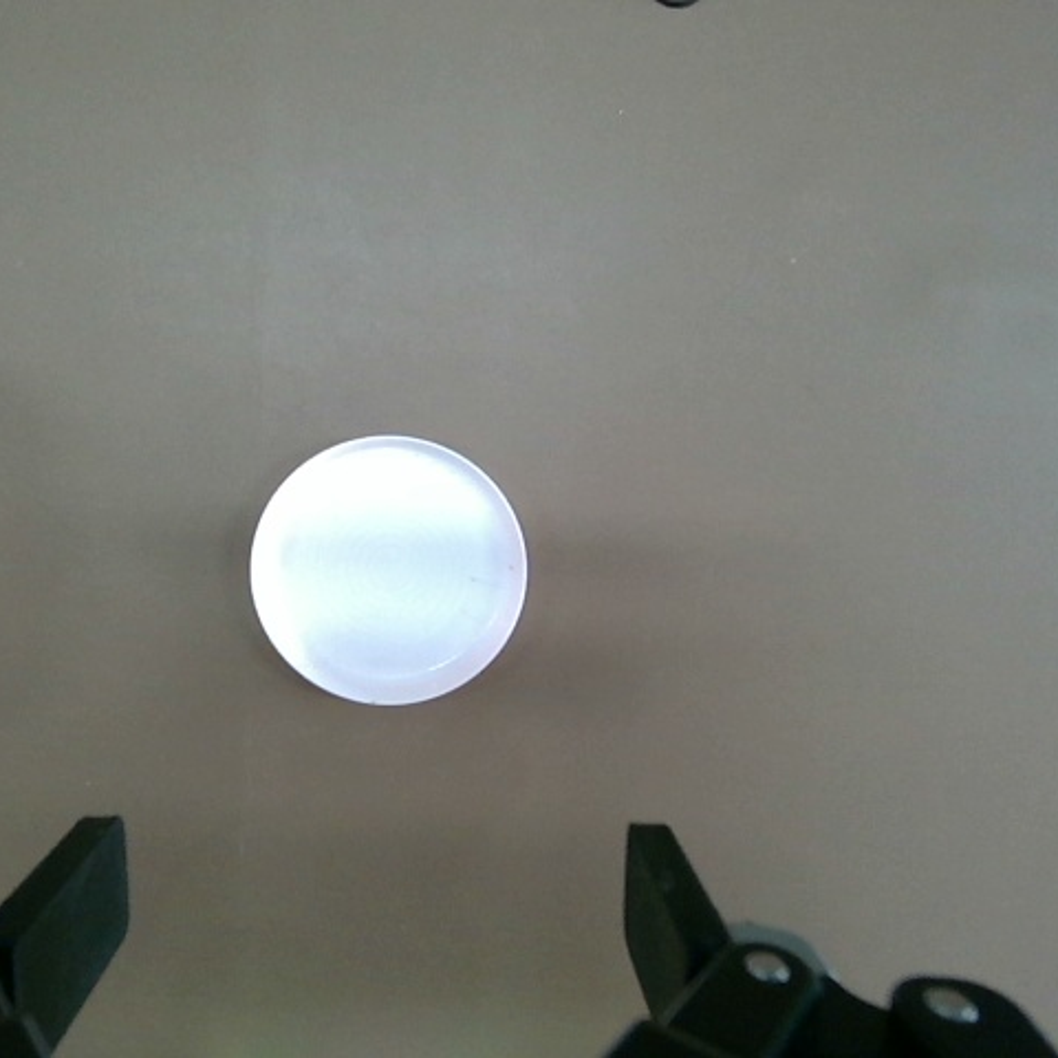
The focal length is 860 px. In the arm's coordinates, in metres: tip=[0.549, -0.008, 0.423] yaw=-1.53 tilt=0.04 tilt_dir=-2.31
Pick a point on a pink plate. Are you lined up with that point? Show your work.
Pink plate: at (389, 565)
Going straight down, the gripper lands at: (401, 531)
Gap right in the picture ≈ -0.009 m
Gap up in the picture ≈ -0.024 m
Picture right, in the arm's axes = (cos(yaw), sin(yaw)) = (cos(-1.53), sin(-1.53)) = (0.041, -0.999)
Picture up, in the arm's axes = (-sin(yaw), cos(yaw)) = (0.999, 0.041)
Move = gap right × picture right + gap up × picture up = -0.009 × (0.041, -0.999) + (-0.024) × (0.999, 0.041) = (-0.024, 0.008) m
Goal = tip + move = (0.549, -0.008) + (-0.024, 0.008) = (0.525, 0.000) m
Distance to move = √((-0.024)² + 0.008²) = 0.025 m
Lined up (within 0.02 m)? 0.025 ≥ 0.02, so no
